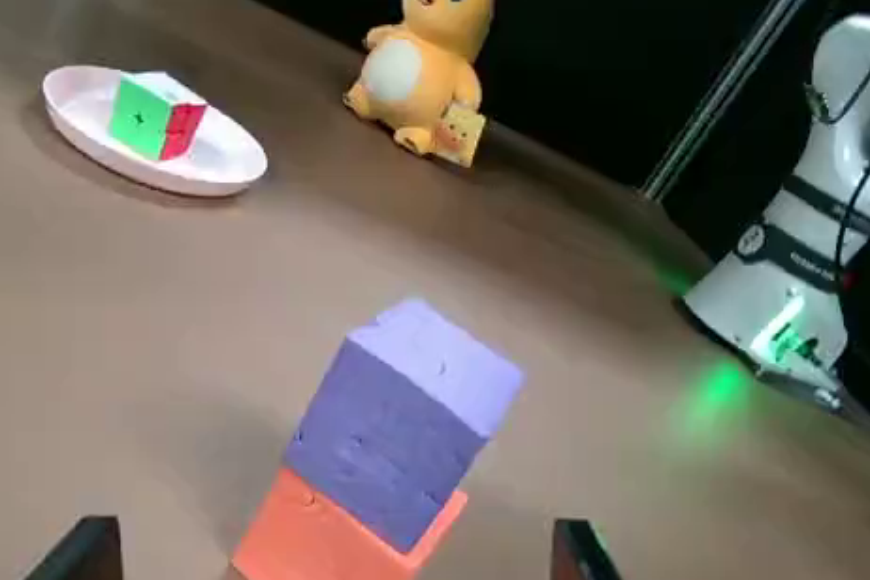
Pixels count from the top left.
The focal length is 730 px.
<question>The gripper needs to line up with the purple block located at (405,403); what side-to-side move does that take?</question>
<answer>right by 0.015 meters</answer>
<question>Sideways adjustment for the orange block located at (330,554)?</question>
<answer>left by 0.012 meters</answer>
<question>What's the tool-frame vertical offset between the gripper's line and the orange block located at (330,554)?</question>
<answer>down by 0.064 meters</answer>
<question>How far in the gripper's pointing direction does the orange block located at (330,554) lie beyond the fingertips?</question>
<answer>0.113 meters</answer>
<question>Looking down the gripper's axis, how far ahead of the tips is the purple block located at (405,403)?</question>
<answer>0.093 meters</answer>
